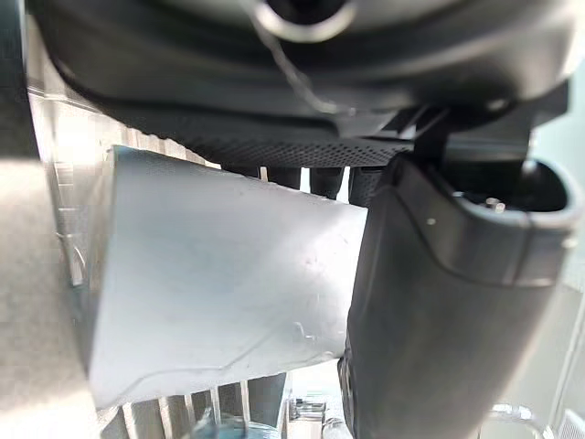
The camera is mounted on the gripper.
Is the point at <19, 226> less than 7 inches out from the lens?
yes
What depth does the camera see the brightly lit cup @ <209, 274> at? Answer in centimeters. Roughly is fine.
7 centimeters
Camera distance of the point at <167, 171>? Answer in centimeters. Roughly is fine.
7 centimeters
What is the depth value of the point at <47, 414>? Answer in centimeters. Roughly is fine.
7 centimeters
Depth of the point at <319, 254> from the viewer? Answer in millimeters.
87 millimeters
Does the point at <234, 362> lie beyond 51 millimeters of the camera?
yes
